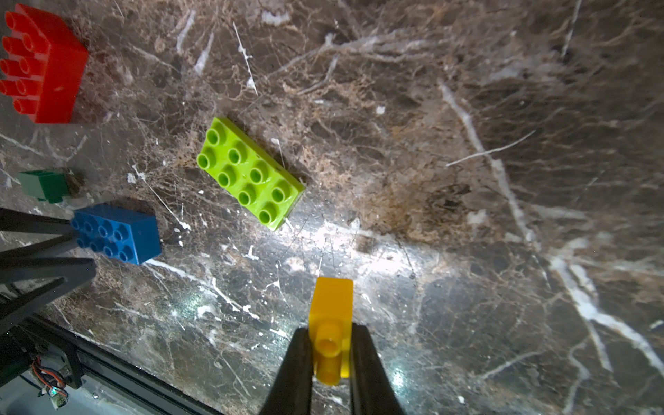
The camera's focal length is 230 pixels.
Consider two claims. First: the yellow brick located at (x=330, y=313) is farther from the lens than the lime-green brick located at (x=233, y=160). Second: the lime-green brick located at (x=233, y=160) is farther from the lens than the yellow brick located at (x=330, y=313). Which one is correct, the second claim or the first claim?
The second claim
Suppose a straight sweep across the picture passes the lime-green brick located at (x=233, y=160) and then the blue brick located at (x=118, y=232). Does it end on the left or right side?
Left
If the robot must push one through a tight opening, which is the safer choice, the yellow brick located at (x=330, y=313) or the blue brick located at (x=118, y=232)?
The yellow brick
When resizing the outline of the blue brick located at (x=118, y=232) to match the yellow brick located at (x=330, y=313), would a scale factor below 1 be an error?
No
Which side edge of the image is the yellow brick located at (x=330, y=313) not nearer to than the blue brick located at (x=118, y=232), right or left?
Left
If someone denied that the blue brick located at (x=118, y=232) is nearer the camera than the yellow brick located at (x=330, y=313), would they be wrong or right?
Right
